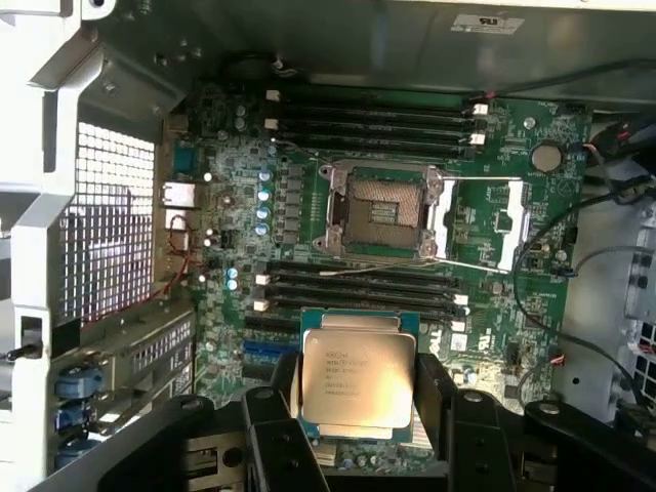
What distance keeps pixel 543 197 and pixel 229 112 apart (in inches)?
9.84

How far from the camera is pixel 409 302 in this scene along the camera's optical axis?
315 millimetres

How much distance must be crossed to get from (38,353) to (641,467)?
8.60 inches

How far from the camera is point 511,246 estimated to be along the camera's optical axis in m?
0.256

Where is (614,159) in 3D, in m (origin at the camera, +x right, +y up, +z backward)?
(0.216, 0.069, -0.300)

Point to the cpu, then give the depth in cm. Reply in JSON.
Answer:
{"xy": [356, 382], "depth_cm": 14.0}

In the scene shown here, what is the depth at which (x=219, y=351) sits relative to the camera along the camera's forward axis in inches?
13.24

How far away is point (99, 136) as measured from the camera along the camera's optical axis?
0.224 metres

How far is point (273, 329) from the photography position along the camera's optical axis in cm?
32.4

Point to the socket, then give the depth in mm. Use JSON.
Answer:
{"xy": [381, 210], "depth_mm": 307}

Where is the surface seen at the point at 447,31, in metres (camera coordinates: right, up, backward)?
(0.061, 0.111, -0.203)

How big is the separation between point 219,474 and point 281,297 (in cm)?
22.7

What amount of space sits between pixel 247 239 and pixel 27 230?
164 mm

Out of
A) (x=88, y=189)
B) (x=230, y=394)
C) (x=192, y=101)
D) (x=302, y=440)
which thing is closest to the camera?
(x=302, y=440)

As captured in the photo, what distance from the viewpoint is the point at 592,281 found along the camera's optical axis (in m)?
0.318

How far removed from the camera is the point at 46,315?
179mm

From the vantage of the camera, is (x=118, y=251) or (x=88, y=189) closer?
(x=88, y=189)

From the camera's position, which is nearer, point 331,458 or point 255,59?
point 255,59

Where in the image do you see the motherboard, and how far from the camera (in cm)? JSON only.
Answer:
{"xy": [492, 236], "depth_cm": 30.7}

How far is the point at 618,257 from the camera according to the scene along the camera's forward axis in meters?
0.315
